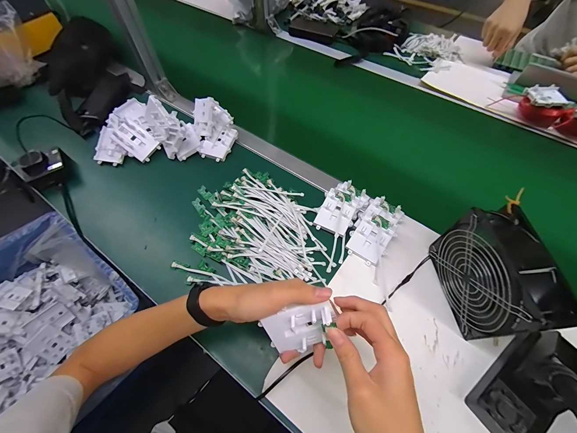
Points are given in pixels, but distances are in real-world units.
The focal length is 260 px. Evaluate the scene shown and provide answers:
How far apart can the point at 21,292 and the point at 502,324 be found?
96.8 centimetres

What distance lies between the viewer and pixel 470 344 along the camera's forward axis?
0.385 m

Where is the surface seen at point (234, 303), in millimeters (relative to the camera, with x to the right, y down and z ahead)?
(-60, 96, 287)

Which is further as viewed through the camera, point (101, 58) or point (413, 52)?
point (413, 52)

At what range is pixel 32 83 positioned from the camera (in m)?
0.698

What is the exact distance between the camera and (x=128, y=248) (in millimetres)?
466

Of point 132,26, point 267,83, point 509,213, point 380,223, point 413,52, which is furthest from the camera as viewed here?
point 267,83

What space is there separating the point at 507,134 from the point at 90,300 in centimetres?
142.6

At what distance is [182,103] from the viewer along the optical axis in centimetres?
68.4

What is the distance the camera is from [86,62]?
2.281 ft

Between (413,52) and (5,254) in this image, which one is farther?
(413,52)

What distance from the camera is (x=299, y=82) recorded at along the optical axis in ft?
3.482

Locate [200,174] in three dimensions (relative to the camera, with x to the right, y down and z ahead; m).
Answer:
(-0.186, -0.090, 0.551)

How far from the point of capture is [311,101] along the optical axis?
44.12 inches

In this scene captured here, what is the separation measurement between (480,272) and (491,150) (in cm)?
83.5

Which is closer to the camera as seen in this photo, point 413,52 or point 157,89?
point 157,89

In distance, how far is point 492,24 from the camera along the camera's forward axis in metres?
0.669

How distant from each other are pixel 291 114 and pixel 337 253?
866 mm

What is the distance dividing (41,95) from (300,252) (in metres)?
0.759

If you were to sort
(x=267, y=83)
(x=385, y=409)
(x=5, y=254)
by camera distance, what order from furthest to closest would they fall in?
(x=267, y=83) > (x=5, y=254) > (x=385, y=409)

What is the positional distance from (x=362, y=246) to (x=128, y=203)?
1.511 ft

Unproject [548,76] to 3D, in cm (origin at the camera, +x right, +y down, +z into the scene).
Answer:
(63.0, -33.9, 63.1)

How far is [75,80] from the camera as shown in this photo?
0.684 metres
